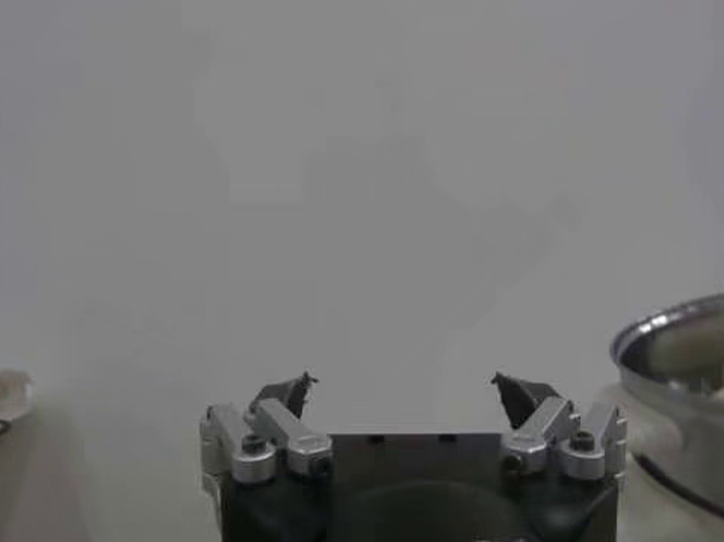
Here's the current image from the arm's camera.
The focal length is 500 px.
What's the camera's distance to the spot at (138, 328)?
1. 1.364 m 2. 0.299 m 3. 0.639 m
3.
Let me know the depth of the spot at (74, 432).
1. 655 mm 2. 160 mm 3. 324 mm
1.
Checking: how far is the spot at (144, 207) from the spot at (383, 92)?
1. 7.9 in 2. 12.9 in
2.
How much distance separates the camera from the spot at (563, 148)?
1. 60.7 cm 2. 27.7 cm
1.
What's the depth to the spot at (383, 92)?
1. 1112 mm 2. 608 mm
2.
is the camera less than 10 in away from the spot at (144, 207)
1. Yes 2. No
2.
